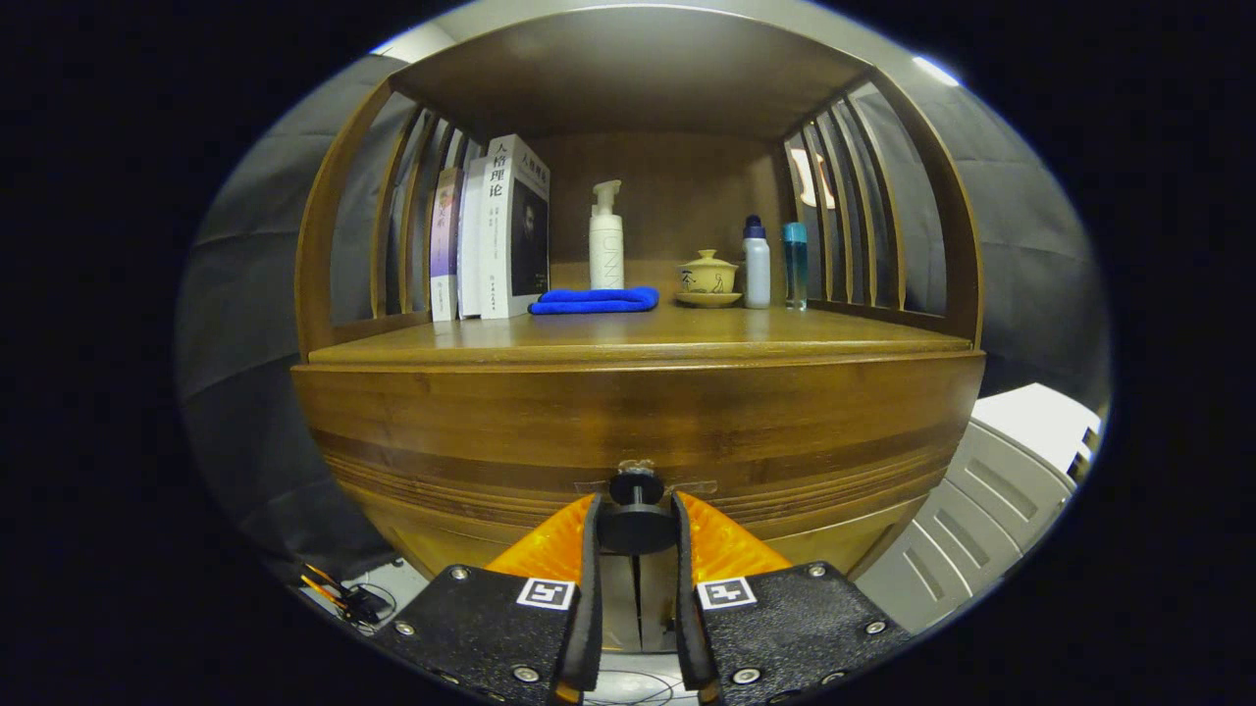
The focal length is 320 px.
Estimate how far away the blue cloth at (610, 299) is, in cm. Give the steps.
Physical size ~ 13.9 cm
Edges: (536, 302), (658, 298)
Size in pixels = sqrt((658 - 536)**2 + (302 - 298)**2) = 122 px
Distance from the camera = focal length * physical size / size in pixels = 320 * 13.9 / 122 = 36.5 cm
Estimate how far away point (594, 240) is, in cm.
36.9
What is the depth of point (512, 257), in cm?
33.0
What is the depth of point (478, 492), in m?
0.158
